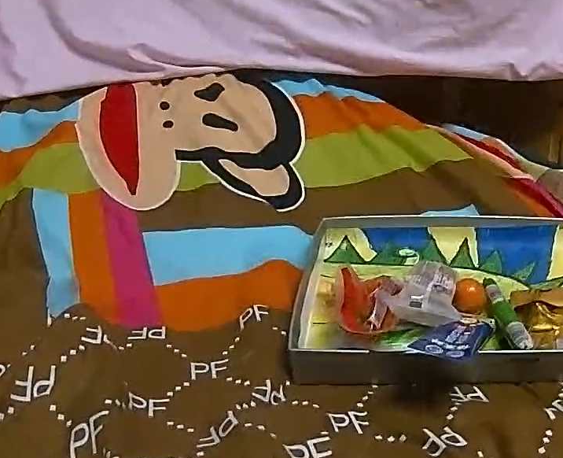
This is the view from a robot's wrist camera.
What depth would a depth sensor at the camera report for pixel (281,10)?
32.3 in
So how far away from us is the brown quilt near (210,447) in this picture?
12.9 in
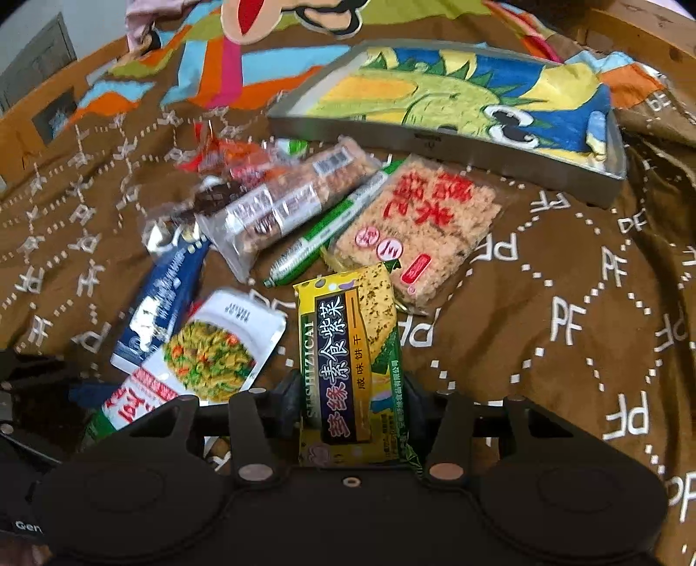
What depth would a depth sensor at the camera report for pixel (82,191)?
10.8 in
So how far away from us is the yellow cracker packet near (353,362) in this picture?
4.9 in
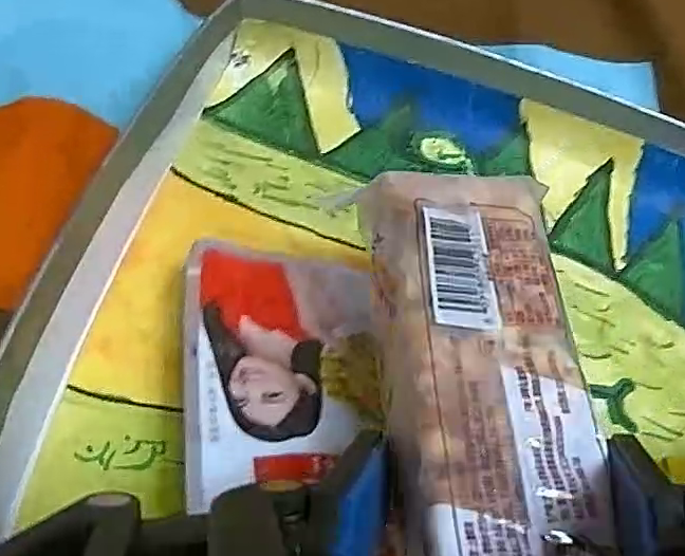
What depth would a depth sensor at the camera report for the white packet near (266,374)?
8.1 in
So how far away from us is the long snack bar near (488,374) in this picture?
5.6 in
